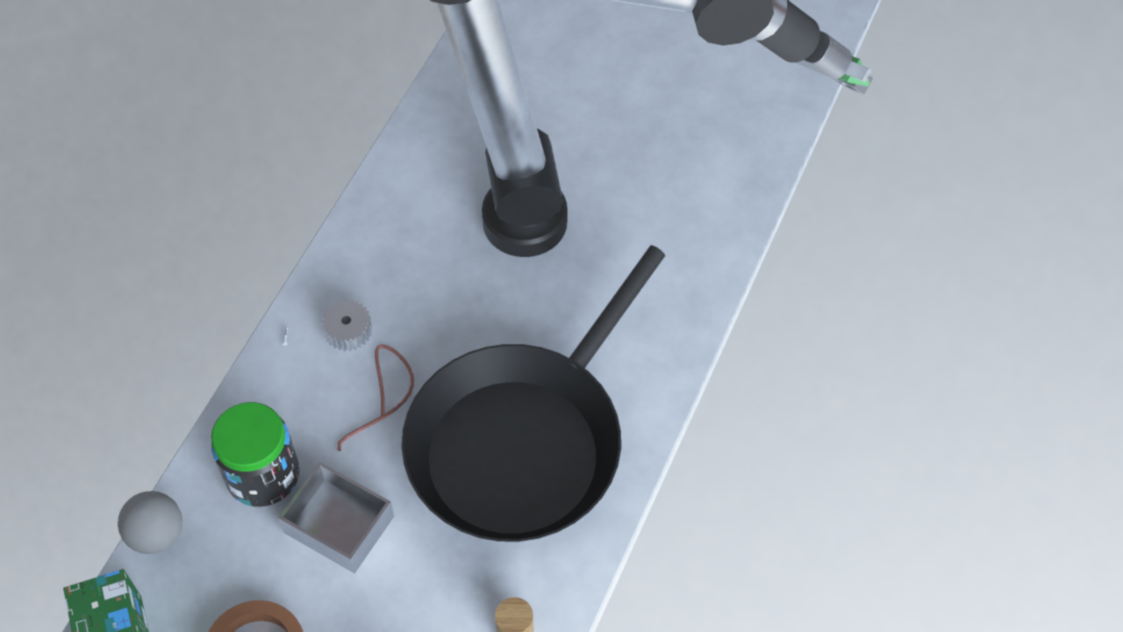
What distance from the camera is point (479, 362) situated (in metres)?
1.744

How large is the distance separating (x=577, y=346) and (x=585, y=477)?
0.150 meters

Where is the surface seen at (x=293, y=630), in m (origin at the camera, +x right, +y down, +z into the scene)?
(-0.276, 0.324, 1.591)

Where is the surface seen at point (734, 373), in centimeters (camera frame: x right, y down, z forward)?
(27.7, 9.2, 246.8)

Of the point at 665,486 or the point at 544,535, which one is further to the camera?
the point at 665,486

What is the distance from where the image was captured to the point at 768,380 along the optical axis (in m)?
2.462

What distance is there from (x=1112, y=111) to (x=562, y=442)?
4.922ft

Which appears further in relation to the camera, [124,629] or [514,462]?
[514,462]

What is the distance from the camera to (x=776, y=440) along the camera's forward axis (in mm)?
2408

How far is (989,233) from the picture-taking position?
2.608 meters

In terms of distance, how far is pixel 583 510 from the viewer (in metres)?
1.648

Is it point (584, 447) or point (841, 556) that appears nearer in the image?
point (584, 447)

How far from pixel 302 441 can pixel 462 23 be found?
516 millimetres

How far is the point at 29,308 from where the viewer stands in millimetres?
2524

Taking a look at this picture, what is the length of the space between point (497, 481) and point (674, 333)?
0.279 metres

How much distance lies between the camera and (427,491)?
1672 millimetres

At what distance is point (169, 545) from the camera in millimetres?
1636

